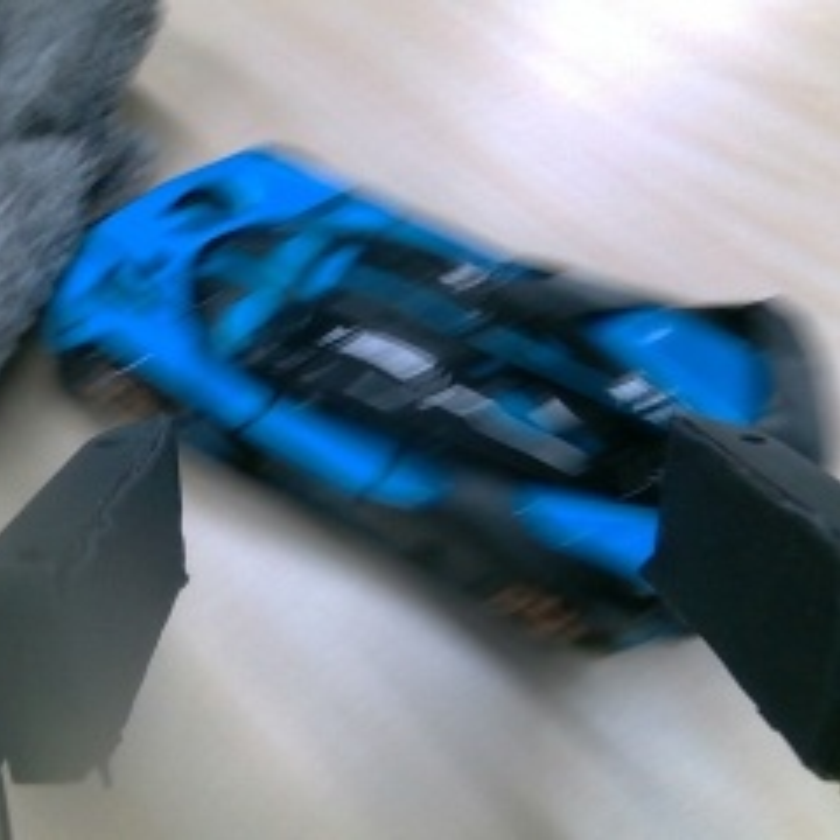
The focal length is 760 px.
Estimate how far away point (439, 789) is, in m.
0.127
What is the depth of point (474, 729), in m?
0.132
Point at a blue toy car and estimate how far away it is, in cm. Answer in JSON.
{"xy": [446, 386], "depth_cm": 13.5}
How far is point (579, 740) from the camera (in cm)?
13.1
